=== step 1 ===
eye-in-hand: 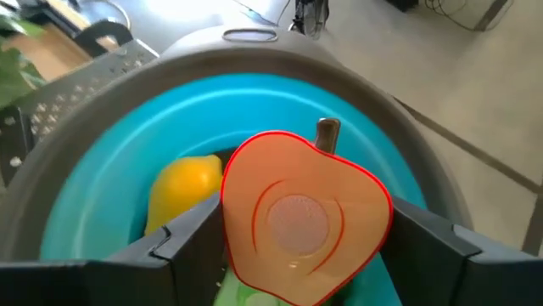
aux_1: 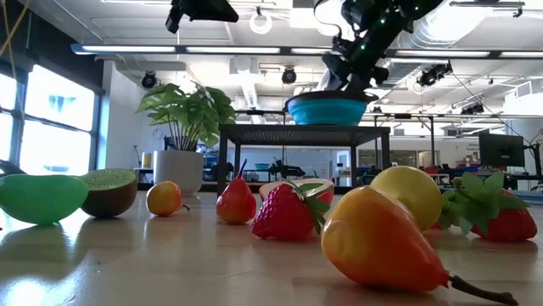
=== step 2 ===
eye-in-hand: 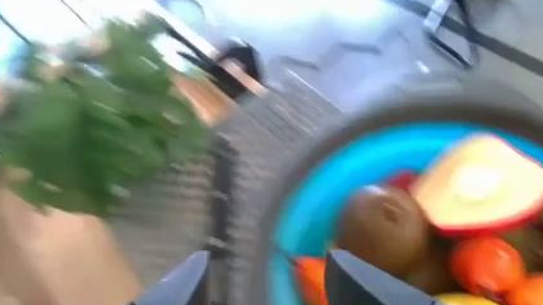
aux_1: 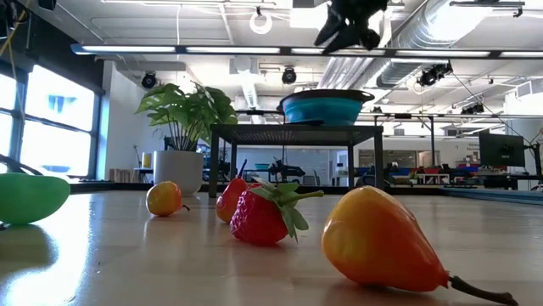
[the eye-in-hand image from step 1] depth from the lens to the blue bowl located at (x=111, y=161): 147 millimetres.
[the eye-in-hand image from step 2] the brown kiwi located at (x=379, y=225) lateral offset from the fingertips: Right: 63 millimetres.
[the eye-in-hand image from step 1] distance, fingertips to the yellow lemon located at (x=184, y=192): 72 millimetres.
